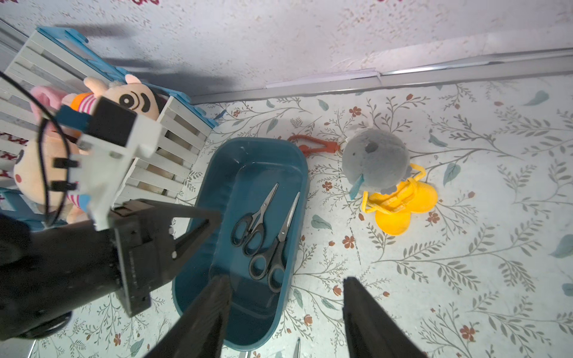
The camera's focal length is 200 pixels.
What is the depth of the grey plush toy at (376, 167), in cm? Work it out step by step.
True span ≈ 7.3 cm
Opposite edges: (370, 129), (380, 192)
Span in the image = √((380 - 370)² + (192 - 129)²) = 64 px
Depth = focal length · true span / span in the image = 200 · 7.3 / 64 = 22.8 cm
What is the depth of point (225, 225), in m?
0.355
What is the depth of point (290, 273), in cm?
25.6
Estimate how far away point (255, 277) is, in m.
0.304
